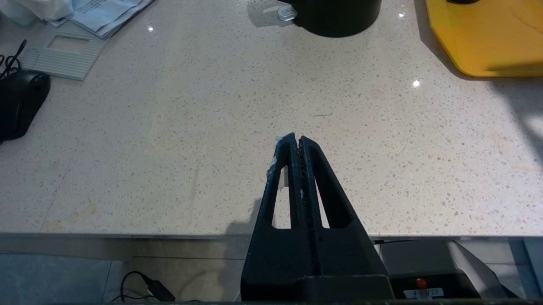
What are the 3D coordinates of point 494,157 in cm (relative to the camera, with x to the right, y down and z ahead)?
(25.7, 0.3, 30.7)

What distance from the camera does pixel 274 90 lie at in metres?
0.38

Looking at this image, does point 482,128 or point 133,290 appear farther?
point 133,290

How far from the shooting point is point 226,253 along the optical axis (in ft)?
3.82

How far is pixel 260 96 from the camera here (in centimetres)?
37.7

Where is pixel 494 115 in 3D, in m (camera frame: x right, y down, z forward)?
(0.274, -0.050, 0.328)

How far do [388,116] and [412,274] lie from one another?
0.57 meters

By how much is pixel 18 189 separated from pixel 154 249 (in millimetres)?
940

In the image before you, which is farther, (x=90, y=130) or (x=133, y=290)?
(x=133, y=290)

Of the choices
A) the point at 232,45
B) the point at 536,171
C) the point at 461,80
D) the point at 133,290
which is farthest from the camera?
the point at 133,290

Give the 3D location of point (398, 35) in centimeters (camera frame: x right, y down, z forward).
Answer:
(18.8, -17.7, 39.7)

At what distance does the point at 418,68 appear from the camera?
0.37 meters

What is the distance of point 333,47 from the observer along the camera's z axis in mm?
401

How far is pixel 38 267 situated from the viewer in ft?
4.03

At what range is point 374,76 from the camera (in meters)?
0.37

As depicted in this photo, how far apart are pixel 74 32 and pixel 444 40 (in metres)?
0.58

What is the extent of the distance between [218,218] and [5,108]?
1.172 feet

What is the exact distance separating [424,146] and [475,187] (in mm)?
68

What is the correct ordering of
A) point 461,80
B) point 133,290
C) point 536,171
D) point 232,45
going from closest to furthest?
point 536,171, point 461,80, point 232,45, point 133,290

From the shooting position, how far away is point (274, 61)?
40.1cm

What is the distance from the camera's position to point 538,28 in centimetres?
37.4

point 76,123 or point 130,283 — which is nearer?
point 76,123

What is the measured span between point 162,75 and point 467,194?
16.96 inches
